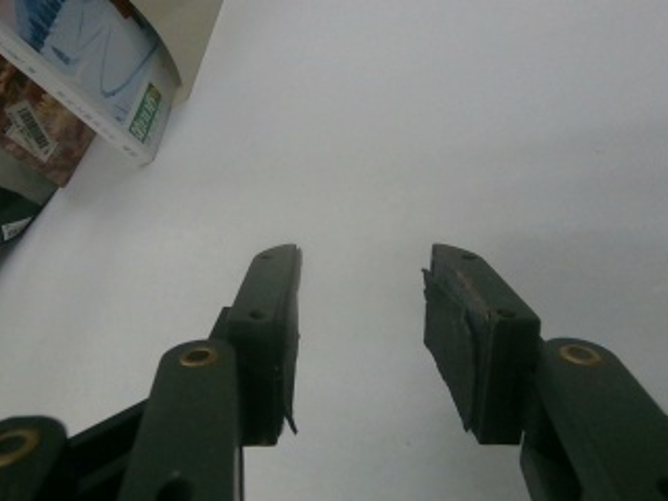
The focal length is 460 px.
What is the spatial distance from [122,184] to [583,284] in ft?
0.993

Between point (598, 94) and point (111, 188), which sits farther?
point (111, 188)

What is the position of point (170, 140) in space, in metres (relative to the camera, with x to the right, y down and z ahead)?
(-0.116, -0.078, 0.318)

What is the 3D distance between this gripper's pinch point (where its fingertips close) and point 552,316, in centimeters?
6.5

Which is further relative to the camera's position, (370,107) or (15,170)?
(15,170)

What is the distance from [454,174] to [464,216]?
0.068 ft

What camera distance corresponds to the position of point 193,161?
11.29 inches

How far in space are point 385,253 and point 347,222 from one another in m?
0.026

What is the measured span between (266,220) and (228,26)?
0.712 ft

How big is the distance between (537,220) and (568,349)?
0.090 m

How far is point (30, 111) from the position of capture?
1.137ft

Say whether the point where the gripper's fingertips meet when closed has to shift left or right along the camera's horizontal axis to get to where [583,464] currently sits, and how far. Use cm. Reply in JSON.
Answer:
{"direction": "right", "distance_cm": 2.3}

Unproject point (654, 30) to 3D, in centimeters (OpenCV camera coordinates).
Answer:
(11.3, -7.8, 16.1)

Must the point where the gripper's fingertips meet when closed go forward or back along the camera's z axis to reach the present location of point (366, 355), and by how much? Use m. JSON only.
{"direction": "forward", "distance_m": 0.049}

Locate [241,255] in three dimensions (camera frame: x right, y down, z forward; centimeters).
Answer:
(-4.6, 0.3, 22.1)

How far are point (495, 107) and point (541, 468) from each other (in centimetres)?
14.9

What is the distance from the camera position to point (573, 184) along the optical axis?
0.496 feet

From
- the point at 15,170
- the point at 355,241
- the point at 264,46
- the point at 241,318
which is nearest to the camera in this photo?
the point at 241,318

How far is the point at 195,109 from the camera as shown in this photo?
1.047ft

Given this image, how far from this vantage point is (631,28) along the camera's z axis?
0.167 m

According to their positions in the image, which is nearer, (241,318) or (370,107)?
(241,318)

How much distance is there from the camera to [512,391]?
74mm

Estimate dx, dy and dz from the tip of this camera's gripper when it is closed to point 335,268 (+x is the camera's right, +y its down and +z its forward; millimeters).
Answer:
(-6, 1, 74)

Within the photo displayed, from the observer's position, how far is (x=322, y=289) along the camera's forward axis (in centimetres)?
18.6

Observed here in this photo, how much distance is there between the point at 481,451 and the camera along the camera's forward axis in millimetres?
129

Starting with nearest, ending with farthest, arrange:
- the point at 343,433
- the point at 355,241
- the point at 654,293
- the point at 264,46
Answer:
the point at 654,293
the point at 343,433
the point at 355,241
the point at 264,46

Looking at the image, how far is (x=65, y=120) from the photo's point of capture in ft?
1.224
